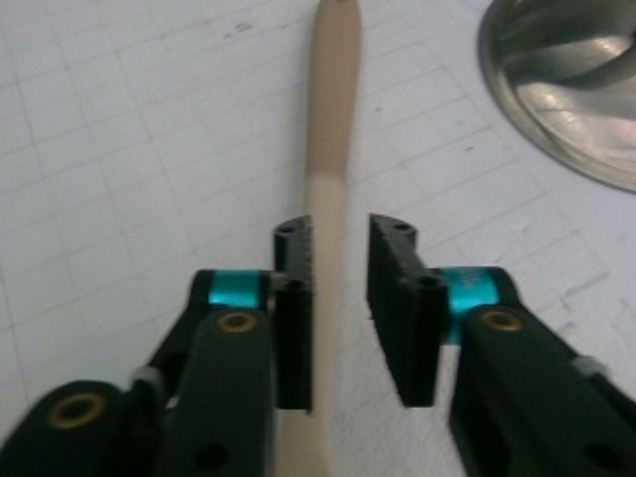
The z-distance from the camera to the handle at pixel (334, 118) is 0.19 metres.
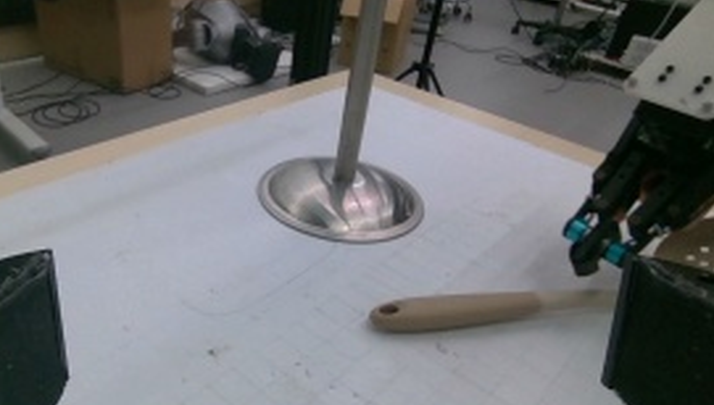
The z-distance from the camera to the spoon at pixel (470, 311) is 0.39 metres.
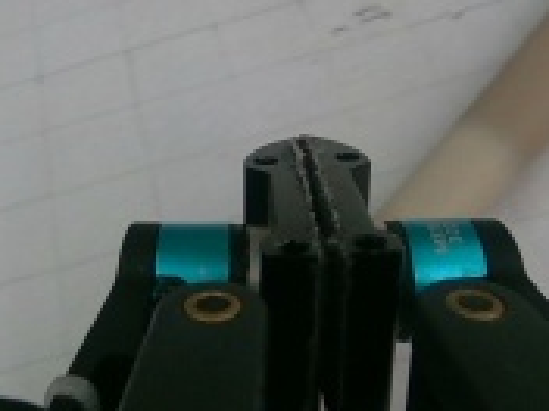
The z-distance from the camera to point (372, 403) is 0.08 metres.
